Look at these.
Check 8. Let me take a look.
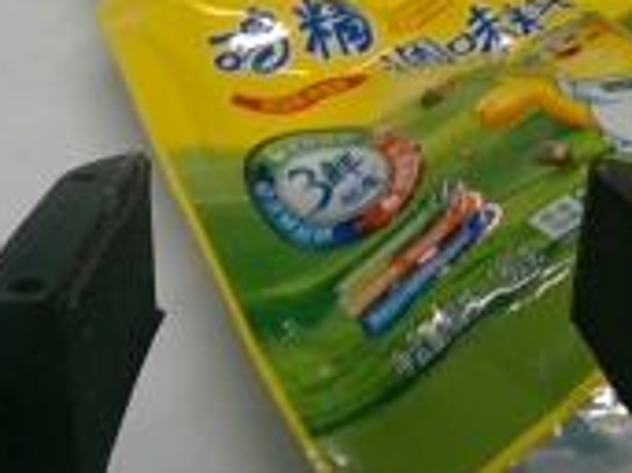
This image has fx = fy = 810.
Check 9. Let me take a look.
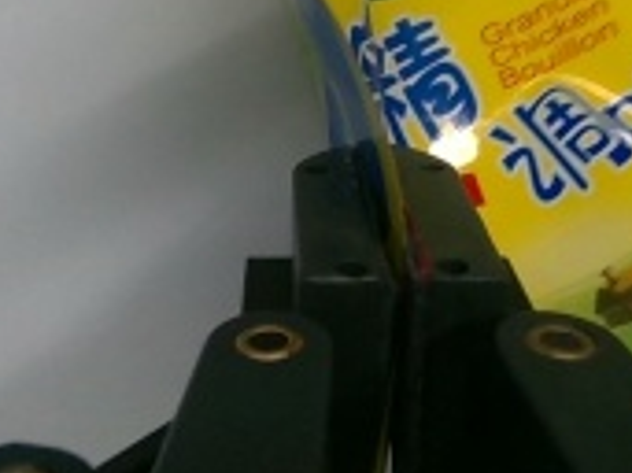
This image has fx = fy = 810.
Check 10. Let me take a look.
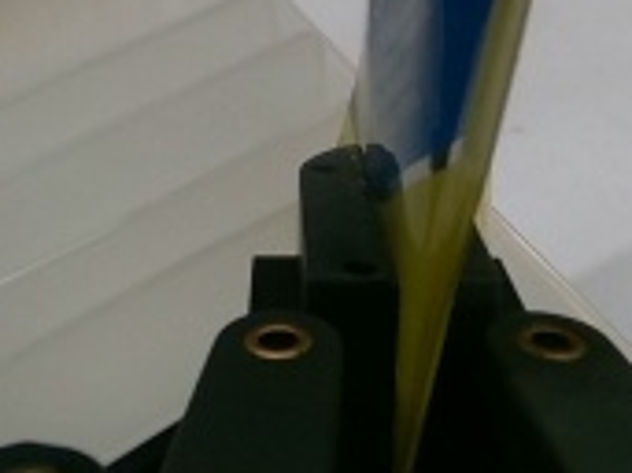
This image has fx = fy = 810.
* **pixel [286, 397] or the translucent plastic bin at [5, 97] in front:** pixel [286, 397]
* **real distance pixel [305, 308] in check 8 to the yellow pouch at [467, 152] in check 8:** 4.8 centimeters
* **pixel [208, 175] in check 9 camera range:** 12.3 centimeters
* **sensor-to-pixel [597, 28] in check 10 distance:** 30.4 centimeters
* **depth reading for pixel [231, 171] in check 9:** 12.4 centimeters
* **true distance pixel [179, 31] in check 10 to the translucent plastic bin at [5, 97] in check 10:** 5.4 centimeters
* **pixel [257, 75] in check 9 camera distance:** 12.9 centimeters
